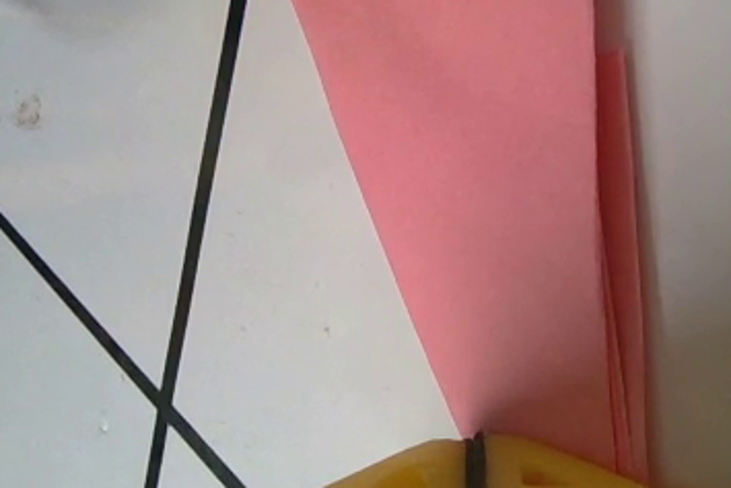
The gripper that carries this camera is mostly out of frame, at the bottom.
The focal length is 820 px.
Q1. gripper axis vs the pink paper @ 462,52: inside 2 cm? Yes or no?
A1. no

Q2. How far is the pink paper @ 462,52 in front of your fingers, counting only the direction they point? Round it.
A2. Approx. 2 cm.

